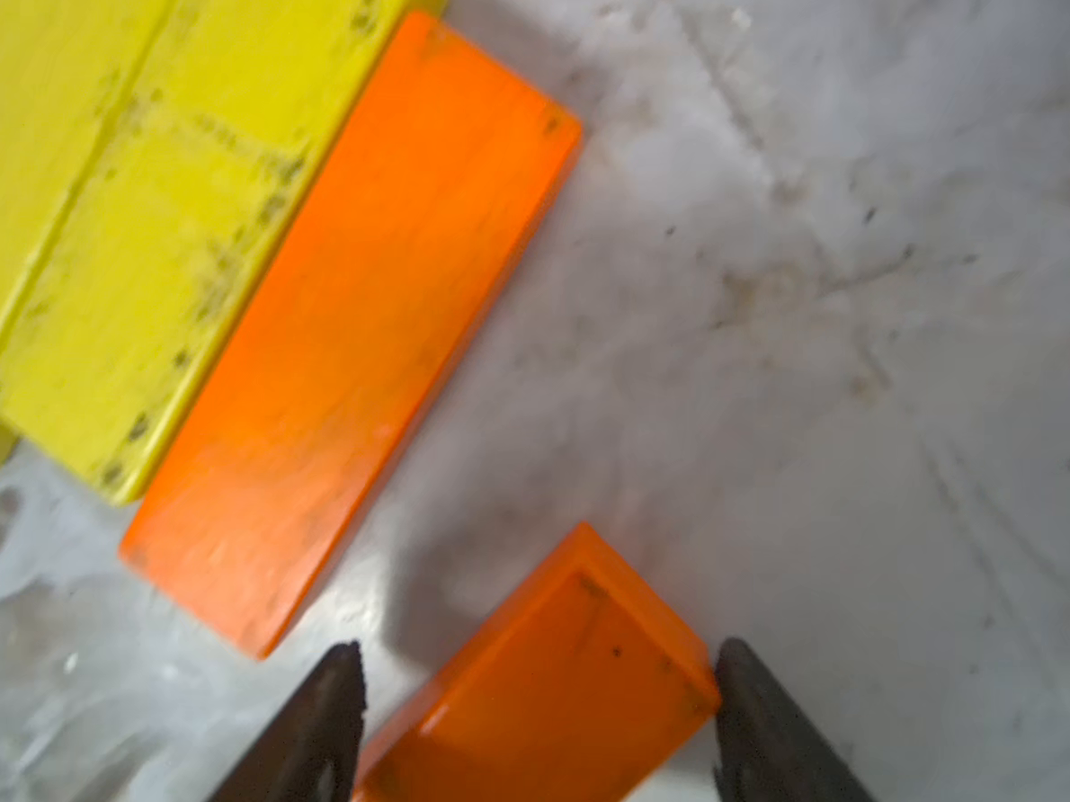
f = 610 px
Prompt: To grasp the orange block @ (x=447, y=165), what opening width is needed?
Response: 30 millimeters.

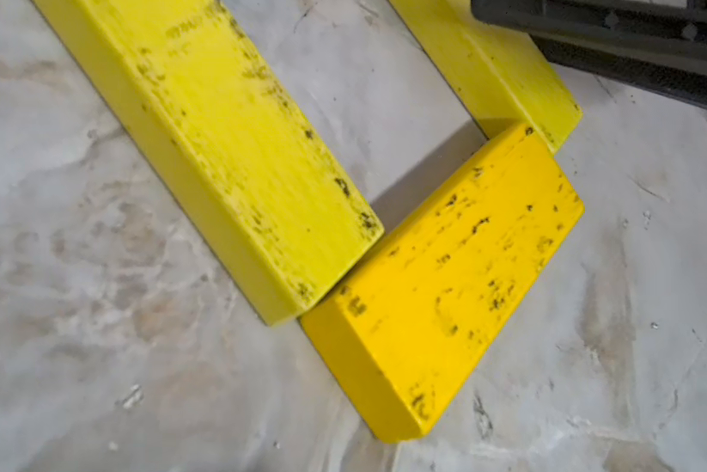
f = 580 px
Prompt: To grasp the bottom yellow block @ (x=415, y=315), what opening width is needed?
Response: 31 millimeters.

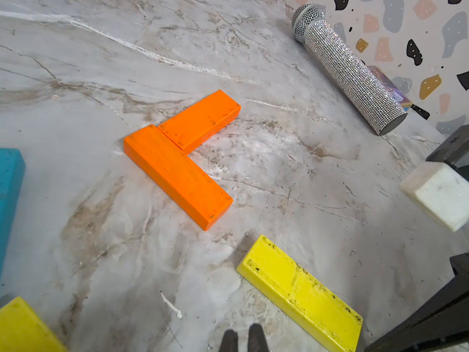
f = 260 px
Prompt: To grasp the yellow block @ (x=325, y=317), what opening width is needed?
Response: 31 millimeters.

